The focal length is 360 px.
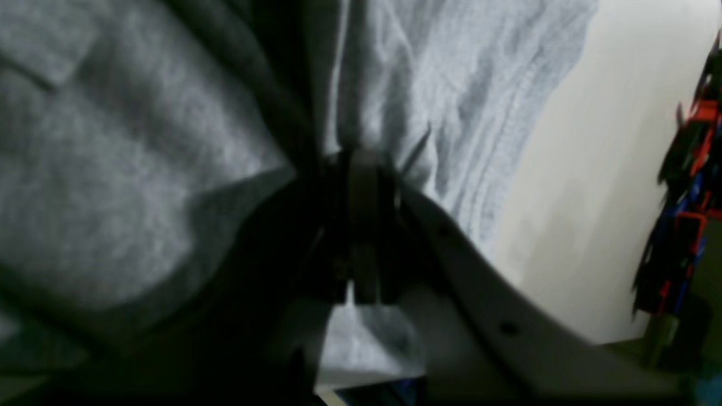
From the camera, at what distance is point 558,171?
0.221 metres

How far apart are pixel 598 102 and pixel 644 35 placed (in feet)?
0.274

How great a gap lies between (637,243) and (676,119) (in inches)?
6.54

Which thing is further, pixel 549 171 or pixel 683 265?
pixel 683 265

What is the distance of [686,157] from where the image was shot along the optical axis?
0.433 meters

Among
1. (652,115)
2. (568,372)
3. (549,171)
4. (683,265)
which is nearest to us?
(568,372)

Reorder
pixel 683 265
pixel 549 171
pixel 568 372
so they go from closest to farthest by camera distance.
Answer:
1. pixel 568 372
2. pixel 549 171
3. pixel 683 265

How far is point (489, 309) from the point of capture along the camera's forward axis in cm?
6.1

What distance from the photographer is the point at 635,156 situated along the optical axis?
33.8 centimetres

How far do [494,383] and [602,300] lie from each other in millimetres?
453

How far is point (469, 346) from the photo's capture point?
60 millimetres

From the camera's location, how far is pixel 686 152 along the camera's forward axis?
17.10 inches

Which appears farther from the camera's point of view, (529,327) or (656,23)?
(656,23)

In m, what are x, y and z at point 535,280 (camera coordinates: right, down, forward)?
(0.124, 0.055, 0.248)

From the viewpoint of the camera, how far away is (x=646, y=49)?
27.1cm

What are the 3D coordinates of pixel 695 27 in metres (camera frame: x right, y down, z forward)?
(0.354, -0.186, 0.360)

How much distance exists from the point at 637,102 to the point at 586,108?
11.8 centimetres

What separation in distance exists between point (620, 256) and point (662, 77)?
20.8 cm

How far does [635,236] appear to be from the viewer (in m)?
0.439

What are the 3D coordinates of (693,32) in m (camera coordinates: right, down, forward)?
(0.353, -0.181, 0.361)

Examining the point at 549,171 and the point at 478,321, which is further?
the point at 549,171

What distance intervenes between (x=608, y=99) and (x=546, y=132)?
3.71 inches

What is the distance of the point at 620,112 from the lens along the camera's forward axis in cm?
27.0
